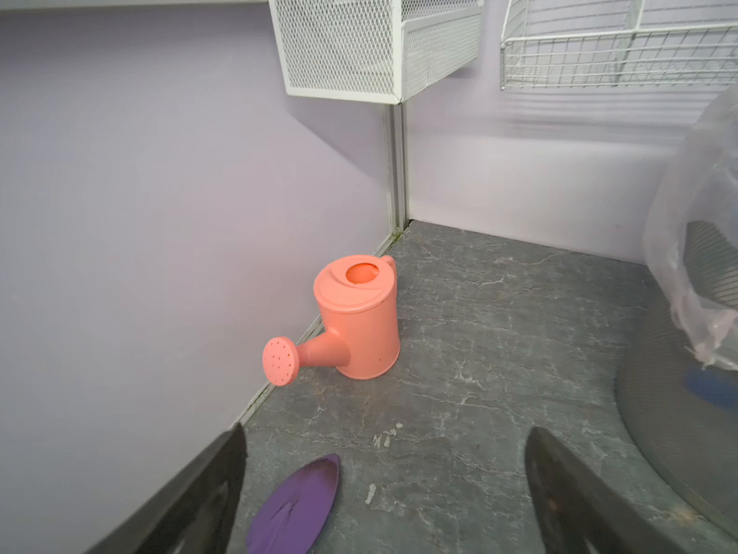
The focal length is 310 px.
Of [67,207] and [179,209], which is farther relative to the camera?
[179,209]

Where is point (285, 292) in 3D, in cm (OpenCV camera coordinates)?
(-11.6, 1.9, 44.2)

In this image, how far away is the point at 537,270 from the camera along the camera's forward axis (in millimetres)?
519

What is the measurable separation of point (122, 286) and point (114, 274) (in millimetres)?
11

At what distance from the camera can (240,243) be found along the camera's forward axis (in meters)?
0.358

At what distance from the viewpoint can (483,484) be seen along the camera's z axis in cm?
30.2

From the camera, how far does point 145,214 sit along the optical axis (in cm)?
26.6

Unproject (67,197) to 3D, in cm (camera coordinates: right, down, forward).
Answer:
(-21.0, -5.2, 22.2)

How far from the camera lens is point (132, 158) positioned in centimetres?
24.9

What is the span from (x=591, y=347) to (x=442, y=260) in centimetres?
25.7

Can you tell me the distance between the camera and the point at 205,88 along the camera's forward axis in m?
0.285

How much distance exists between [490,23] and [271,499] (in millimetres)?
630

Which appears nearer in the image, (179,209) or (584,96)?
(179,209)

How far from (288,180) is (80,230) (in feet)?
0.727

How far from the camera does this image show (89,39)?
0.697 ft

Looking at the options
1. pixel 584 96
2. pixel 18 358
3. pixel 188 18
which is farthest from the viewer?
pixel 584 96

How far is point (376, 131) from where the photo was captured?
1.881 feet

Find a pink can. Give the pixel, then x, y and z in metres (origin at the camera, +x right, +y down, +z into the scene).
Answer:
(360, 316), at (-0.009, 0.040, 0.337)
